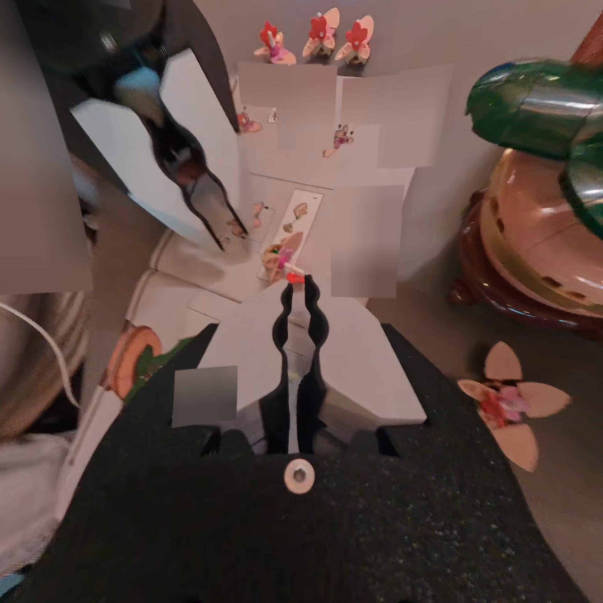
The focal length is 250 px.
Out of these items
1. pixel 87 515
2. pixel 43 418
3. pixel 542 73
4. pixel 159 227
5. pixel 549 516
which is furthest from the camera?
pixel 43 418

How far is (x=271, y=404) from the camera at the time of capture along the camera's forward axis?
69 mm

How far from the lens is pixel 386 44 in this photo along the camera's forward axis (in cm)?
20.1

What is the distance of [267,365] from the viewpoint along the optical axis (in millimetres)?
77

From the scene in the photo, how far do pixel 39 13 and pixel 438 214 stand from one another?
21.9cm

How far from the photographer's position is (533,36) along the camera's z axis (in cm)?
17.2

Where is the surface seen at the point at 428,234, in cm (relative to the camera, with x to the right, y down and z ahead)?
(8.1, -4.3, 16.2)

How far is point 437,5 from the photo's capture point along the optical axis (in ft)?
0.646

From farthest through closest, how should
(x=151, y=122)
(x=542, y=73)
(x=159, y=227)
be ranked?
(x=159, y=227) > (x=151, y=122) > (x=542, y=73)

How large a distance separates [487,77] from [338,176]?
111mm

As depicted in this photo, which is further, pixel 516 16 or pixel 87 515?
pixel 516 16

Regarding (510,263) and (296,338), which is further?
(296,338)

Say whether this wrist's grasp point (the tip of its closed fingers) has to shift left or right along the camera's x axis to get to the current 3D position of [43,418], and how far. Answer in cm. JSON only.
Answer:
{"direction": "left", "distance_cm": 24.8}

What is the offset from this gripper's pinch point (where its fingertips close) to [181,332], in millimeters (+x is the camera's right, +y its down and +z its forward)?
(-89, 34, 49)

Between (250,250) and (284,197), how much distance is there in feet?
0.160

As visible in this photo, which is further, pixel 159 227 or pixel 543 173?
pixel 159 227

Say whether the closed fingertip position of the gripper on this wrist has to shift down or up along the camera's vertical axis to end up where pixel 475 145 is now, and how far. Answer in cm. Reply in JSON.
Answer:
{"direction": "up", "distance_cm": 9.2}

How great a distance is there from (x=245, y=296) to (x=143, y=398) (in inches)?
4.77

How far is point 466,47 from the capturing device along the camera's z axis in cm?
18.3

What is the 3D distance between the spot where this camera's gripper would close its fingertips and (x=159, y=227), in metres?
0.155

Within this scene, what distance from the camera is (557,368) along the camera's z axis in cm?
13.1

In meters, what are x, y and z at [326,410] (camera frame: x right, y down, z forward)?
(0.007, 0.030, 0.070)

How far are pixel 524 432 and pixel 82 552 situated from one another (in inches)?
6.40

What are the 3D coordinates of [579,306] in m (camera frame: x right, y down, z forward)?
(0.094, 0.002, 0.085)

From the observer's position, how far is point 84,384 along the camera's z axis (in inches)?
8.11

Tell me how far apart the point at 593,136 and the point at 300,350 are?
0.149 m

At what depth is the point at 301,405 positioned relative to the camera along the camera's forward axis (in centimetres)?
15.8
